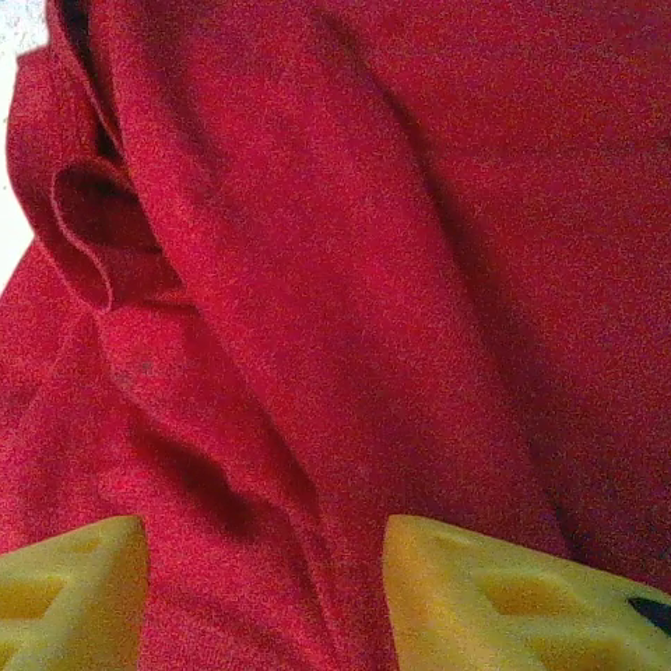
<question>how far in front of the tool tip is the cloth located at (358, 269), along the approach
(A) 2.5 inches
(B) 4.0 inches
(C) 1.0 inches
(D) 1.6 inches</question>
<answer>A</answer>
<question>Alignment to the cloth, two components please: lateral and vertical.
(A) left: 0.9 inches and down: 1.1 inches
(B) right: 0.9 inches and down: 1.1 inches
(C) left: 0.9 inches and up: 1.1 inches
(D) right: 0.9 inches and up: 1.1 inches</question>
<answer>D</answer>
